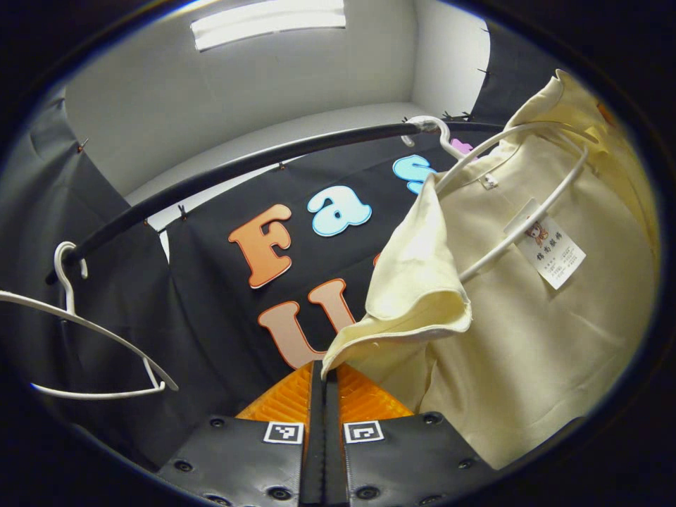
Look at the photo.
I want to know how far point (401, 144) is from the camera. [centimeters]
99.7
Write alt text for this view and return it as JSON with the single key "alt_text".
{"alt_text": "Wide-angle wrist view of a gripper near a pale garment on a hanger, in front of a dark backdrop with colourful letters"}
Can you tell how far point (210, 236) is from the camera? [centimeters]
82.6
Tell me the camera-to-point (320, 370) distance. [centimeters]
11.9
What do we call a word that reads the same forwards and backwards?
A word that reads the same in both directions is called a palindrome.
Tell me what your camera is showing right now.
A gripper with orange fingers is at a cream garment hanging from a black rail, with an empty white hanger to the left and colourful letters on a dark cloth behind.
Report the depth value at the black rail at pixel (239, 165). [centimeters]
18.1
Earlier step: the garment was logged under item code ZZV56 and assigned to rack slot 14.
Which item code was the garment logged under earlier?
The garment was logged under item code ZZV56.
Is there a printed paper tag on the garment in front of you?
Yes, a white one.
